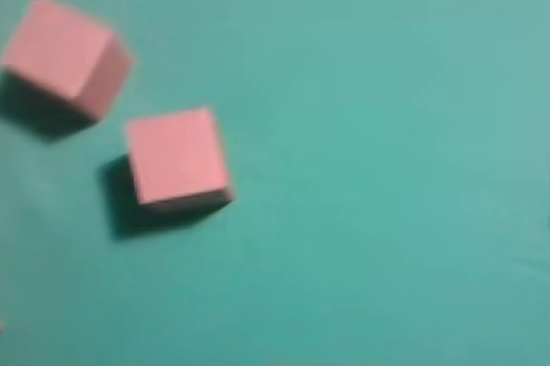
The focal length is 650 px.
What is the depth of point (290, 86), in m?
0.264
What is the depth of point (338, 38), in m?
0.268
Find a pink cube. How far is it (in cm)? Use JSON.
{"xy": [68, 55], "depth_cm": 23.1}
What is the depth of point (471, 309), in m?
0.256
